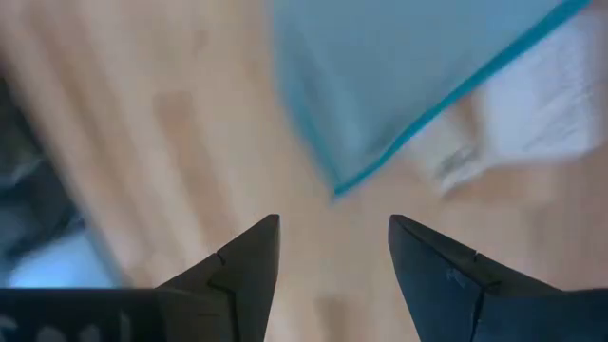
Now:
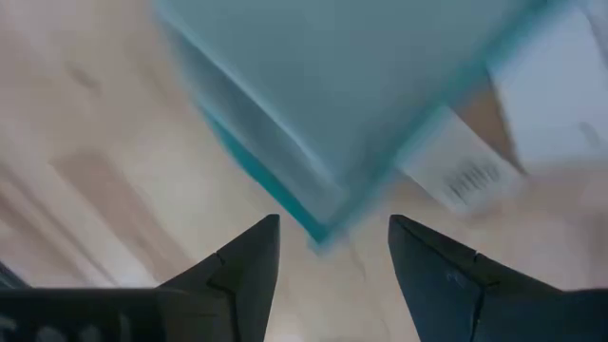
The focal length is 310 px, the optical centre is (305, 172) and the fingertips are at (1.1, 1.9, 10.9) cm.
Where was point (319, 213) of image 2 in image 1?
[343, 173]
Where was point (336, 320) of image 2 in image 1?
[337, 276]
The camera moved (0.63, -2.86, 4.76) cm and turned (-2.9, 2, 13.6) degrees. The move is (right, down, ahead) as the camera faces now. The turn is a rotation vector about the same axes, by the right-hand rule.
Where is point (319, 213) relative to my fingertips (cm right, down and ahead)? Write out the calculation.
In image 1: (343, 173)
Lens distortion: small
Without the rotation = (343, 173) rotated by (2.9, -2, -13.6) degrees = (330, 150)
Shift in y = 150 − 213 = -63 px
Pixels from centre = 150 − 172 = -22 px
Depth = (focal length × move down − pixels from centre × move ahead) / shift = (310 × (-2.86) − (-22) × 4.76) / (-63) = (-886.6 − (-104.72)) / (-63) = -781.88 / (-63) = 12.4 cm
Right of the camera = (x − centre x) × depth / focal length = (319 − 305) × 12.4 / 310 = 0.6 cm
Down from the camera = (y − centre y) × depth / focal length = (213 − 172) × 12.4 / 310 = 1.6 cm
Offset = (right, down, depth) − fingertips = (0.6, 1.6, 12.4) − (1.1, 1.9, 10.9) = (-0.5, -0.3, 1.5) cm
Between the fingers? maybe
